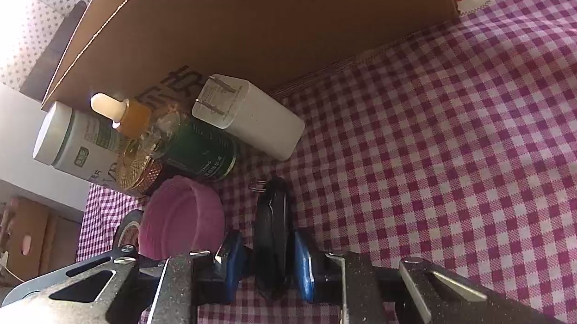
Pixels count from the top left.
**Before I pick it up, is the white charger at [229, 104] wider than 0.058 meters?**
Nope.

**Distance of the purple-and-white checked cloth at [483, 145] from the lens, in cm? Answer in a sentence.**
The purple-and-white checked cloth at [483, 145] sits 11.9 centimeters from the camera.

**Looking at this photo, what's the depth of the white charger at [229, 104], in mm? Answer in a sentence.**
Measured from the camera, the white charger at [229, 104] is 166 millimeters away.

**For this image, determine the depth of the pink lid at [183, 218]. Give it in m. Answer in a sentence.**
The distance between the lens and the pink lid at [183, 218] is 0.228 meters.

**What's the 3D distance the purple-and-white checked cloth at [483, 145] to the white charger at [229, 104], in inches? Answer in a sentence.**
The vector from the purple-and-white checked cloth at [483, 145] to the white charger at [229, 104] has a length of 4.6 inches.

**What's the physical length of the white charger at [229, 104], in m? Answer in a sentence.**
In real life, the white charger at [229, 104] is about 0.060 meters long.

